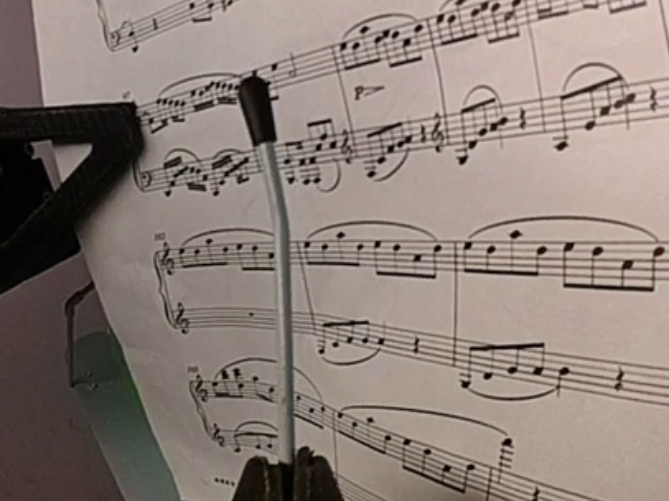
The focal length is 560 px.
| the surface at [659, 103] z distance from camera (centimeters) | 7.1 |
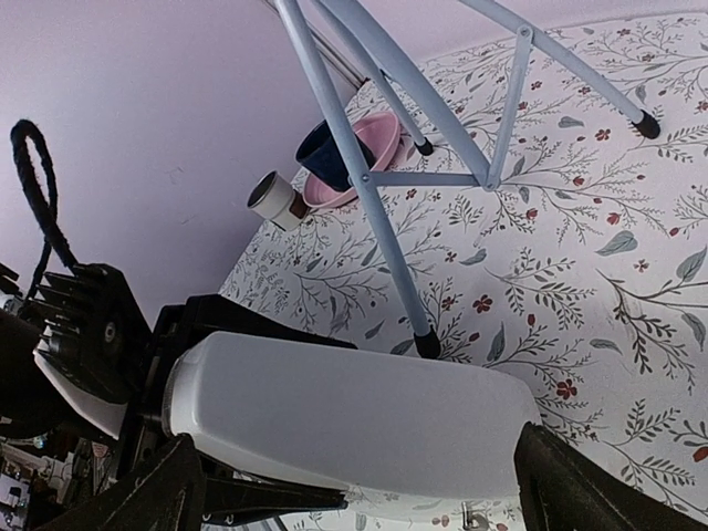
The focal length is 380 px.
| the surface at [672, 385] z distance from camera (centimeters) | 16.1 |
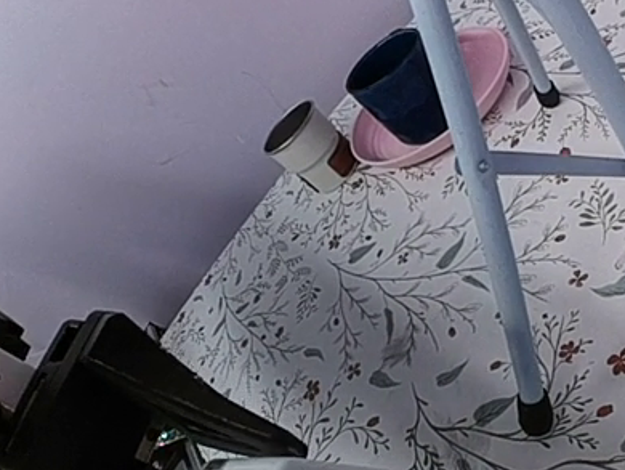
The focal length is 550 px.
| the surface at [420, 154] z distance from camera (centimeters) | 49.3 |
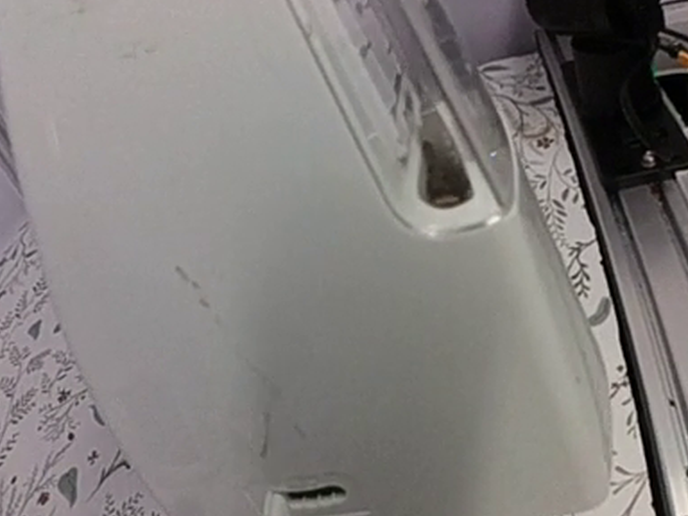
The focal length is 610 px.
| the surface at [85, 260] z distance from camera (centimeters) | 10.4 |
